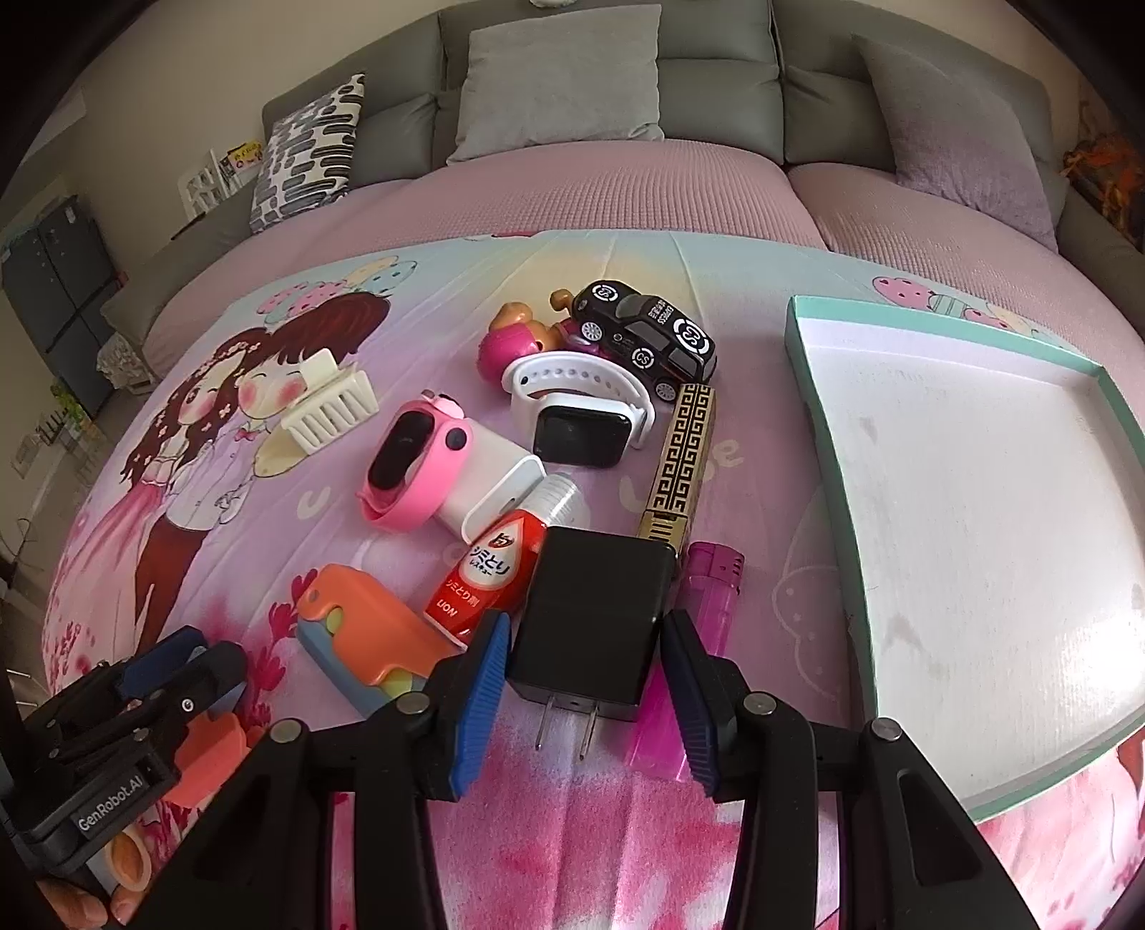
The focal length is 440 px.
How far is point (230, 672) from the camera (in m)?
0.13
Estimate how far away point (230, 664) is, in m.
0.13
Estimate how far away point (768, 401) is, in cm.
19.0
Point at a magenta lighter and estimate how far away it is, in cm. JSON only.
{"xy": [705, 586], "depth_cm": 13.6}
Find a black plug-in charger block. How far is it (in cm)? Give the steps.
Position in the image: (594, 615)
Opposite edges: (520, 620), (651, 659)
Span in pixels = sqrt((651 - 520)^2 + (659 - 620)^2) = 137 px
Real span: about 3.9 cm
Distance from the camera = focal length * real span / span in pixels = 440 * 3.9 / 137 = 12.5 cm
